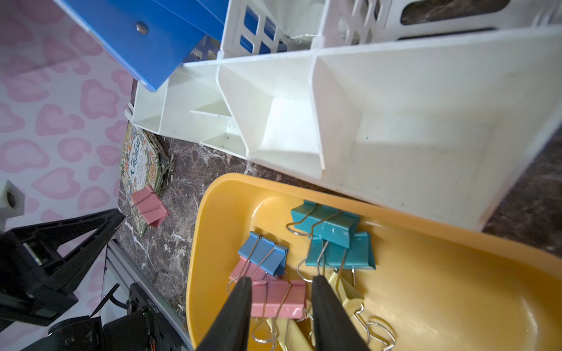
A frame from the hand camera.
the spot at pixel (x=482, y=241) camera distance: 7.5 centimetres.
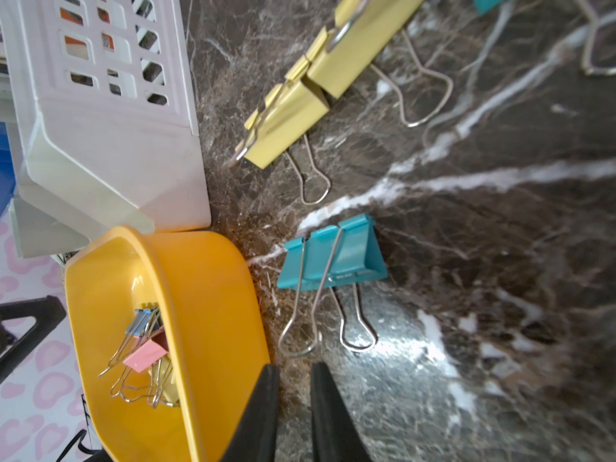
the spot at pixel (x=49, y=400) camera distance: 56.7 centimetres.
